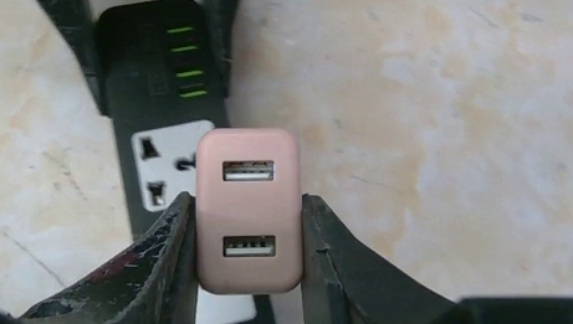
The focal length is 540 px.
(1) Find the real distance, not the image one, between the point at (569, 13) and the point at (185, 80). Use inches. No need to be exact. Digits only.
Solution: 8
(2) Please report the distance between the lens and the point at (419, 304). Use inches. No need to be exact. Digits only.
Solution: 3
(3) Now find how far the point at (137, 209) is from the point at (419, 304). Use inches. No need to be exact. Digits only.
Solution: 6
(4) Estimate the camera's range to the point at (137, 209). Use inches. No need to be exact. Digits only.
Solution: 8
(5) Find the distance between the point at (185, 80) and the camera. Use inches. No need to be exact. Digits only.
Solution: 9
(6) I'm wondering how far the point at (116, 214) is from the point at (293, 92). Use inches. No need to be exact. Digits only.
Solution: 4
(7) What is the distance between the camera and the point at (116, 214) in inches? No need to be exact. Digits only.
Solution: 10
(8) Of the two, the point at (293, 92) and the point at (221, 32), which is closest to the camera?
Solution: point at (221, 32)
